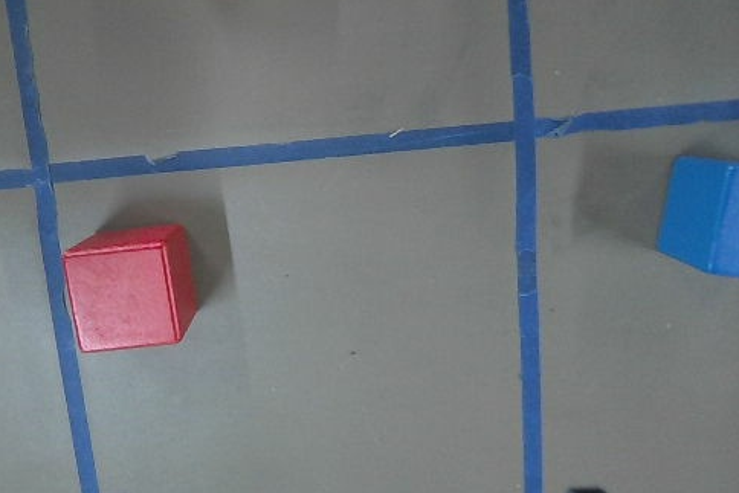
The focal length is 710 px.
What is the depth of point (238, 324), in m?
0.38
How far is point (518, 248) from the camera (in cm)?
36.5
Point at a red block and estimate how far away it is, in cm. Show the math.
Pixel: (130, 278)
Edge pixels: (70, 296), (193, 280)
Size in pixels = √((193 − 70)² + (296 − 280)²) = 124 px
Physical size ≈ 6.1 cm
Depth = focal length × physical size / size in pixels = 710 × 6.1 / 124 = 34.9 cm
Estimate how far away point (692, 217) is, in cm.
33.1
